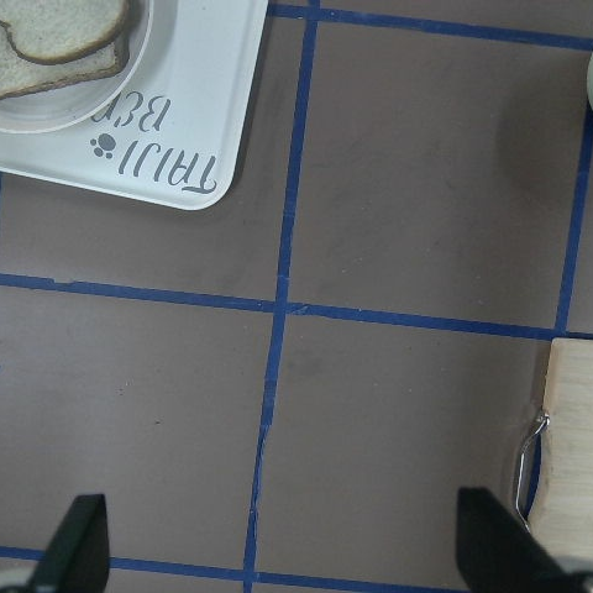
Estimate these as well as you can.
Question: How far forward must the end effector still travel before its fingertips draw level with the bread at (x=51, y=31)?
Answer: 32.2 centimetres.

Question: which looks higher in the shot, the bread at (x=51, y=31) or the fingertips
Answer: The bread at (x=51, y=31).

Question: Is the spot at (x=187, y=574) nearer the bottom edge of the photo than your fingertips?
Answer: Yes.

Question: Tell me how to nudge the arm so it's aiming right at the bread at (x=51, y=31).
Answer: 16.2 centimetres to the left, 24.3 centimetres up.

